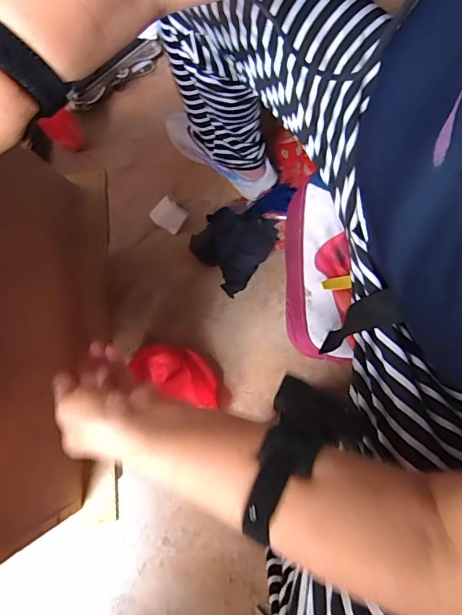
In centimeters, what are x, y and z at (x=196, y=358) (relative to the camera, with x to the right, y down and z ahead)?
(-6.1, 8.2, 78.9)

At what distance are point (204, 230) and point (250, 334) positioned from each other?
0.21m

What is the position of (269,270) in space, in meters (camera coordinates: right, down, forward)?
(0.073, -0.077, 0.833)

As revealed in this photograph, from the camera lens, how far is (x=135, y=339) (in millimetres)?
828

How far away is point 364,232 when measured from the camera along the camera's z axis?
0.41 m

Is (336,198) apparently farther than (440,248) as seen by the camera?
Yes

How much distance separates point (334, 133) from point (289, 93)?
0.06 meters

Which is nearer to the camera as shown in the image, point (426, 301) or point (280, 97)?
point (426, 301)

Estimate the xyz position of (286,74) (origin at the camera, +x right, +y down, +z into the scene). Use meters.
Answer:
(0.056, -0.239, 0.416)

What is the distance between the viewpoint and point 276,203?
820 millimetres

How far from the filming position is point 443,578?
241 millimetres

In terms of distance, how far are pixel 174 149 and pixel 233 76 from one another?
1.254ft

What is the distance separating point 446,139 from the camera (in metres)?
0.22

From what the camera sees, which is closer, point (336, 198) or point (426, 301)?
point (426, 301)

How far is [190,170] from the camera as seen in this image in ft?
2.85

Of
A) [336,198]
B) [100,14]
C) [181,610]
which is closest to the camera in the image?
[100,14]

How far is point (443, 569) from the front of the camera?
24.2cm

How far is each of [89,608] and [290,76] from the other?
1.07 meters

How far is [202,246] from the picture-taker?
31.15 inches

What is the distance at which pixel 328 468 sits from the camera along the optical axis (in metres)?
0.29

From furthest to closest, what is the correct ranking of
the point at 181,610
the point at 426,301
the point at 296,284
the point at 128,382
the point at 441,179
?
1. the point at 181,610
2. the point at 296,284
3. the point at 128,382
4. the point at 426,301
5. the point at 441,179

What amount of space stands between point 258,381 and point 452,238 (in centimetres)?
57.5

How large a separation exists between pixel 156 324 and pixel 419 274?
2.038ft
